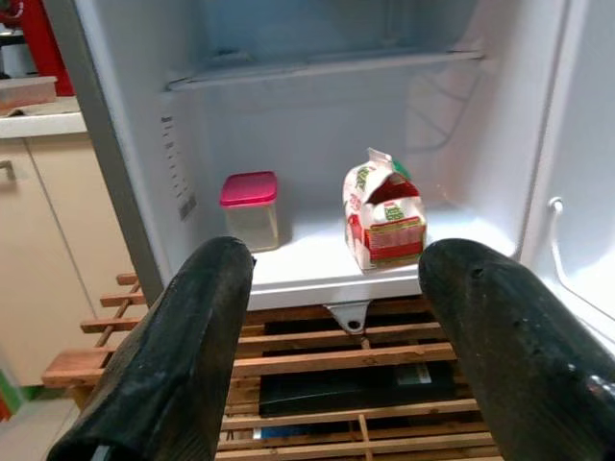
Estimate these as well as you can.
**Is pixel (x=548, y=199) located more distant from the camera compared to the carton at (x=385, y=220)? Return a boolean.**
false

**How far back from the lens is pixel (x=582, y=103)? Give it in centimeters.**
23.4

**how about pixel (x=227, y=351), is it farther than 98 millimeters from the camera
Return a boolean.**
false

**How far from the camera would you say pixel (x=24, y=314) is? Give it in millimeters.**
900

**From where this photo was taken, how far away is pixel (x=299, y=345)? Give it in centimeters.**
36.4

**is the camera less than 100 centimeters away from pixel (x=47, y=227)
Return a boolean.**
true

